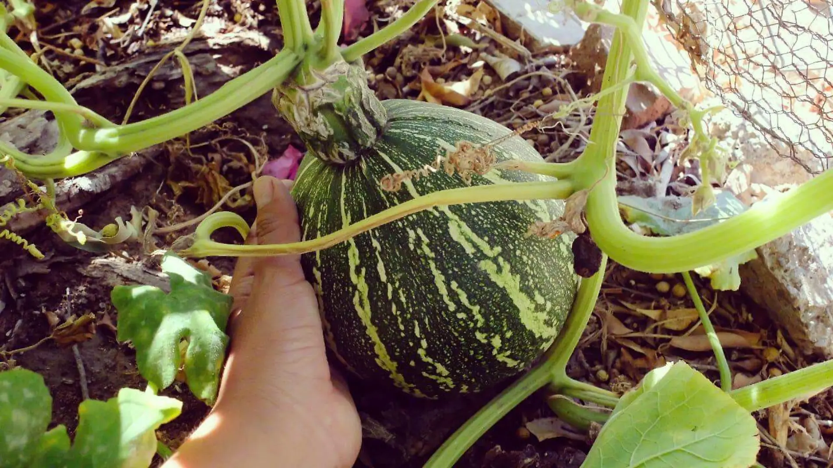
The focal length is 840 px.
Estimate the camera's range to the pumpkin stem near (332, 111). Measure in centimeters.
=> 46.8 centimetres
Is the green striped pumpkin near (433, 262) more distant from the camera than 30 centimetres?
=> Yes
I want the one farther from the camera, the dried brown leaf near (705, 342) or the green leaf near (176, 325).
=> The dried brown leaf
